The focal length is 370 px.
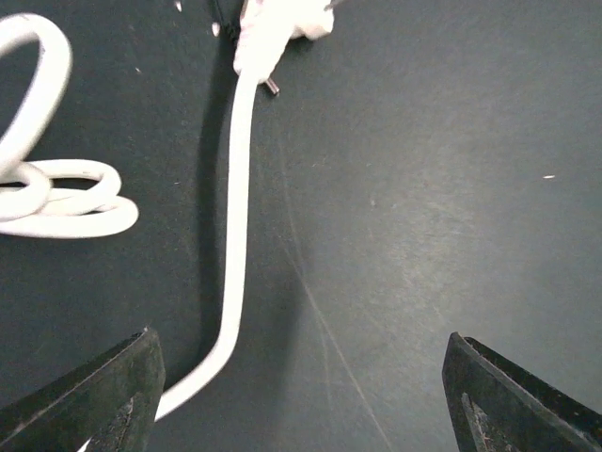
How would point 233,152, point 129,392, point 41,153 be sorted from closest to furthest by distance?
1. point 129,392
2. point 233,152
3. point 41,153

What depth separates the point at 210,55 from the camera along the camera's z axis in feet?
0.505

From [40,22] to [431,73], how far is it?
6.17 inches

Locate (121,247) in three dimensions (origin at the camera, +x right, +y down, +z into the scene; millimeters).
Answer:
(-74, 8, 150)

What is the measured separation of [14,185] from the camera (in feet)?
0.434

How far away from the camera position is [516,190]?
169 mm

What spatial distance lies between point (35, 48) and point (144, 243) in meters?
0.089

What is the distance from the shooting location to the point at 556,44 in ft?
0.559

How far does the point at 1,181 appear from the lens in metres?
0.126

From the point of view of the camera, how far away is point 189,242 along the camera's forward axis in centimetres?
15.3

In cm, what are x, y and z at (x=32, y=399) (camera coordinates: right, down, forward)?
(-4.6, 2.9, 6.2)

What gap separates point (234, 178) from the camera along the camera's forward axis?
0.125m

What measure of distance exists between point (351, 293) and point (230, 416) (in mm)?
73

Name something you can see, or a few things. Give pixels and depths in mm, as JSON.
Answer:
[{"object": "white plug", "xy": [277, 28], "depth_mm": 136}]

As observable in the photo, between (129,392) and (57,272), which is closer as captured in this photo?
(129,392)

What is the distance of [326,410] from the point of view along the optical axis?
160 mm

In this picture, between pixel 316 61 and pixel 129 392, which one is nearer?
pixel 129 392

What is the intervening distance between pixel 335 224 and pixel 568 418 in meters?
0.110
